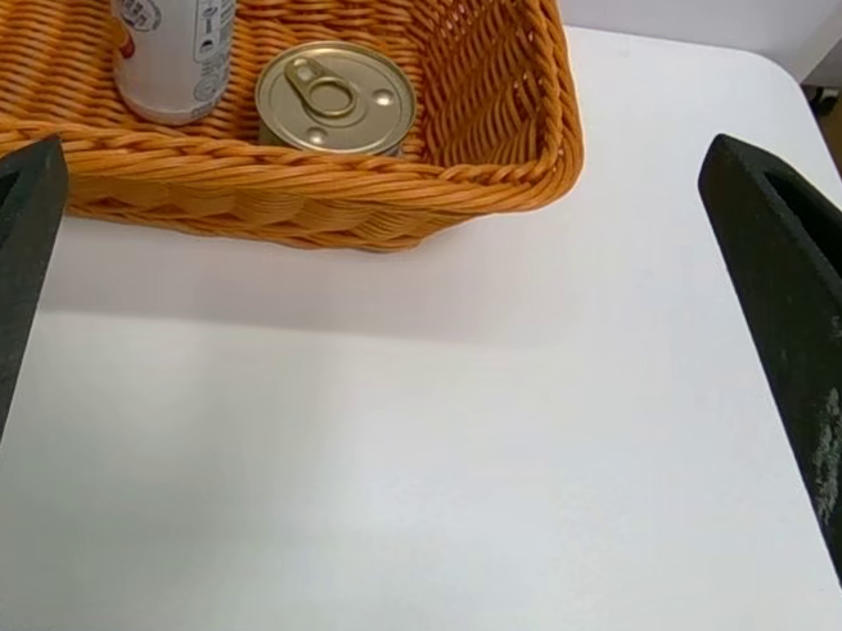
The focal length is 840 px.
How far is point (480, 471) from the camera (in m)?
0.319
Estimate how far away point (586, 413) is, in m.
0.341
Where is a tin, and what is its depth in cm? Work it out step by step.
Position in the image: (333, 89)
Opposite edges: (256, 94), (414, 100)
Size in the image = sqrt((414 - 256)^2 + (100 - 94)^2) = 158 px
Actual size: about 6.6 cm
Distance = focal length * actual size / size in the image = 840 * 6.6 / 158 = 35.1 cm
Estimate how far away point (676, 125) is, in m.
0.451
